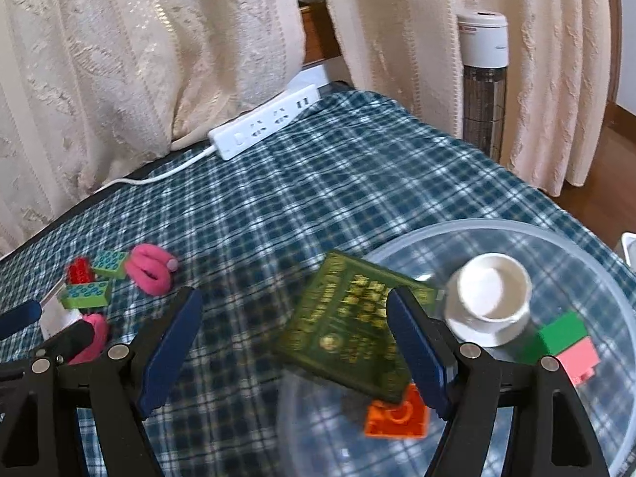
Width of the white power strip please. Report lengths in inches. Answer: 1.8 inches
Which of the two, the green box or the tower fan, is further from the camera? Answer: The tower fan
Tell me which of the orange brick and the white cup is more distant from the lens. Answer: The white cup
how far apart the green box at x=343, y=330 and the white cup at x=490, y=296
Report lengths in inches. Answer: 4.1 inches
